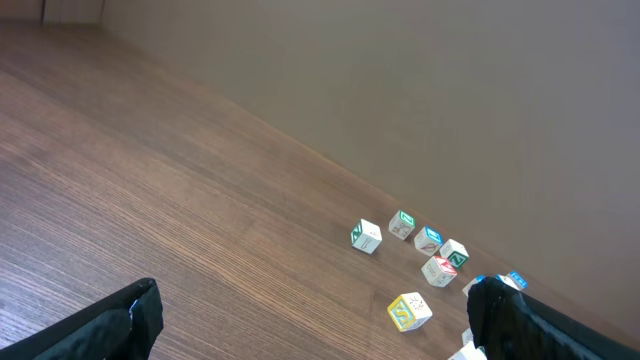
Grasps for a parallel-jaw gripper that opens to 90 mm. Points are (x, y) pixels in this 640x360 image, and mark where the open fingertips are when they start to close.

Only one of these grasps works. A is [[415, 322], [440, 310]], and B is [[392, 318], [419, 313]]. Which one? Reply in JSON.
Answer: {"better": "B", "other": "finger_hits_object"}

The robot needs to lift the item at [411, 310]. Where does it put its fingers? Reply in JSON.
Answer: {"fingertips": [[390, 294], [421, 340]]}

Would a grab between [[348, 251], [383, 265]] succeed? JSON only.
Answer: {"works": false, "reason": "misses"}

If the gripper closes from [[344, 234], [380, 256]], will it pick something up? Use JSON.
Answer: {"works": true}

